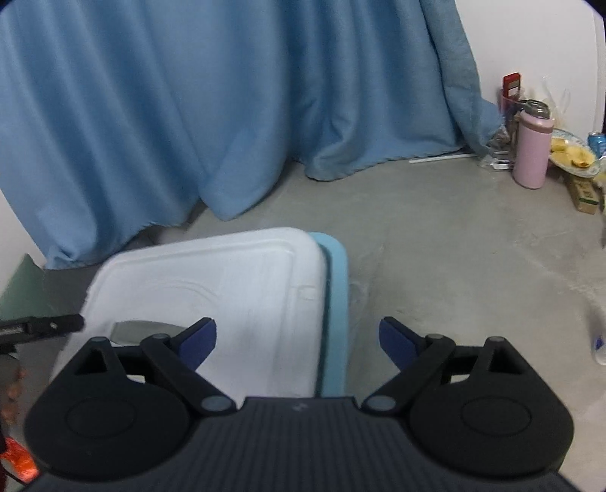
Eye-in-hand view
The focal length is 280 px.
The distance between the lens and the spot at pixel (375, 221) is 0.518 metres.
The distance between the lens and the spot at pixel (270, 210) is 0.655 metres.
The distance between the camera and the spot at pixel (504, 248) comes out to 0.381 metres.
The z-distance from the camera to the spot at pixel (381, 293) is 0.400 metres.
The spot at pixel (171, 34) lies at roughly 0.450 metres from the camera.
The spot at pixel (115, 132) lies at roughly 0.611 metres from the camera.
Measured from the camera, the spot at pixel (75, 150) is 0.592 metres away.
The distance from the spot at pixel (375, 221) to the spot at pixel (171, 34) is 0.641 metres.
